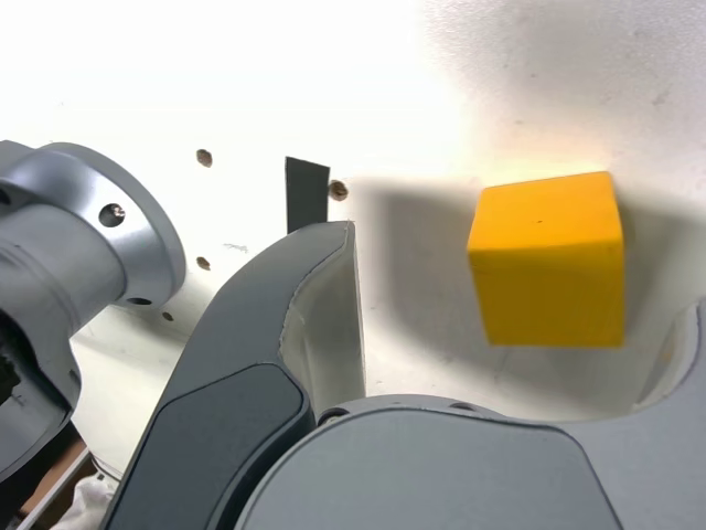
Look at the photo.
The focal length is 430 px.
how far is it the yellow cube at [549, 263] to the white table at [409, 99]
About 71 millimeters
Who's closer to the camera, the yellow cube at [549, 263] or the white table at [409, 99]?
The yellow cube
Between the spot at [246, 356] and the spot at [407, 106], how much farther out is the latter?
About 71 millimeters
